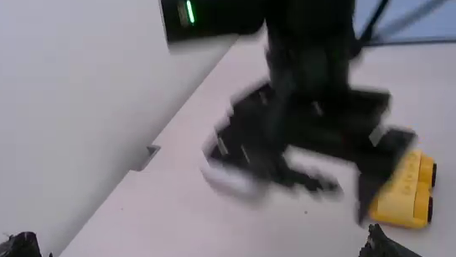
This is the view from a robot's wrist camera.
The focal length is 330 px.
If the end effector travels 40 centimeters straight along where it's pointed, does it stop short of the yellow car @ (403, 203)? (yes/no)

no

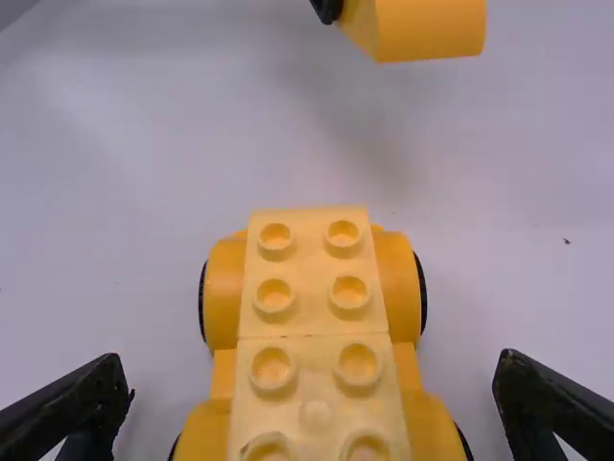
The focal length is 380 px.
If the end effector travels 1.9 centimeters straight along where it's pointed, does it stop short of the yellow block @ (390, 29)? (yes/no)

yes

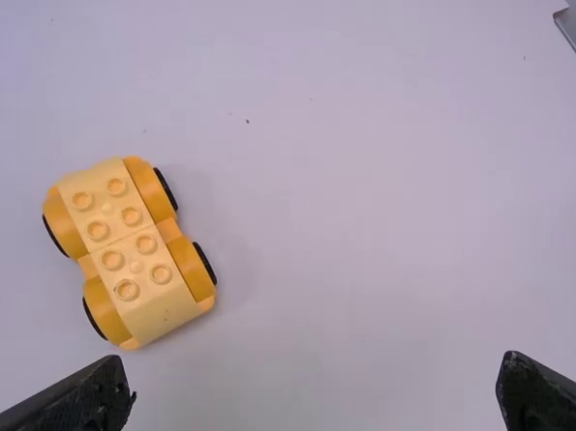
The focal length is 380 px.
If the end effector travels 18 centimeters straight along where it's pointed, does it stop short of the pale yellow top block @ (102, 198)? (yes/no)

no

